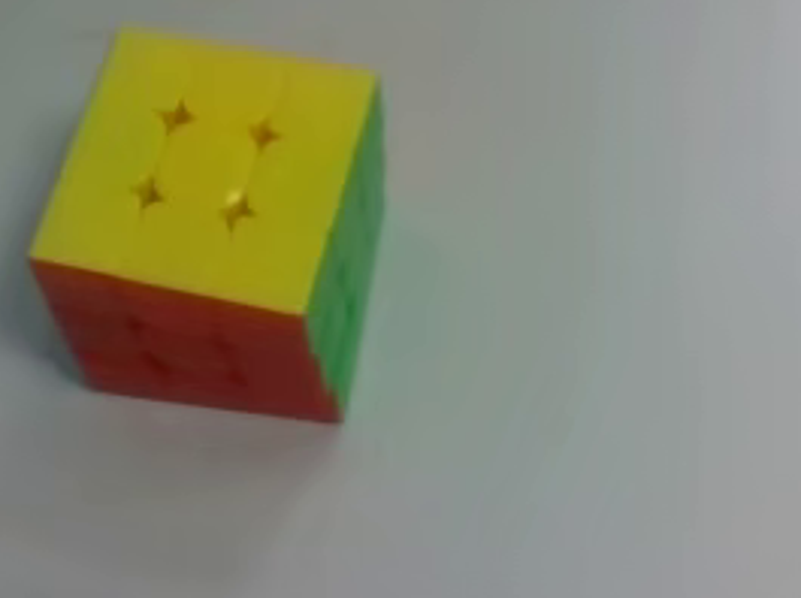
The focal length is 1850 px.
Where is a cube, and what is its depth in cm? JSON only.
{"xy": [204, 246], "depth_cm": 33.1}
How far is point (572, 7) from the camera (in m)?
0.417
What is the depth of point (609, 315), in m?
0.377
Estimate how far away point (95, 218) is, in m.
0.336
